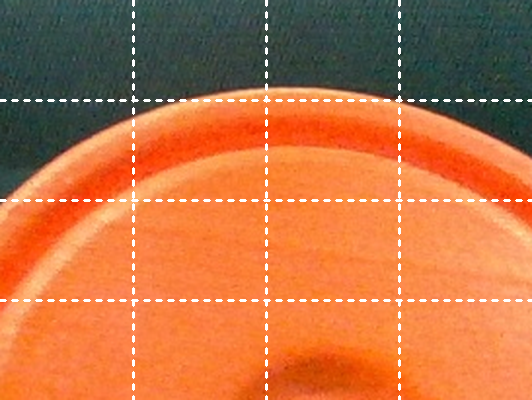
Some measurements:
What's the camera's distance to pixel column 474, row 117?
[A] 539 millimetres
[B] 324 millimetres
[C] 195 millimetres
[C]
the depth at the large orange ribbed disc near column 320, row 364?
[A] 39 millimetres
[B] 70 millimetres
[B]
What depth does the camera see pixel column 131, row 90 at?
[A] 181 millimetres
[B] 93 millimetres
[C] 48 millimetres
[A]
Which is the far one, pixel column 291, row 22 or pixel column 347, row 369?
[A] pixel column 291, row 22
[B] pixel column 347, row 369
[A]
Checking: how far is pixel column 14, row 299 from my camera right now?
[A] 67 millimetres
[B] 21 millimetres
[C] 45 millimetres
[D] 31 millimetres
[A]
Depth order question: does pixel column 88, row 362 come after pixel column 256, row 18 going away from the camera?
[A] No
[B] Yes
[A]
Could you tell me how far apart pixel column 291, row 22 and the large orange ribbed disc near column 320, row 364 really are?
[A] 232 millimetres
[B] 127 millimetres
[B]
